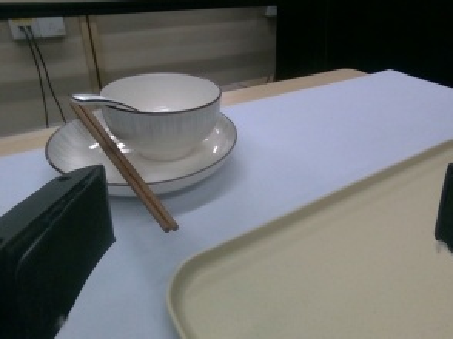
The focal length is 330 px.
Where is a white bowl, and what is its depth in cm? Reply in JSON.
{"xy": [176, 99], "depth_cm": 36.9}
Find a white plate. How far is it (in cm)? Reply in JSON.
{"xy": [73, 151], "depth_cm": 33.0}
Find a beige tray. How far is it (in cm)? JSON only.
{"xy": [341, 273], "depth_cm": 22.3}
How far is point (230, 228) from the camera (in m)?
0.262
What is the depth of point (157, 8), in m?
1.267
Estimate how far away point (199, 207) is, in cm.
28.3
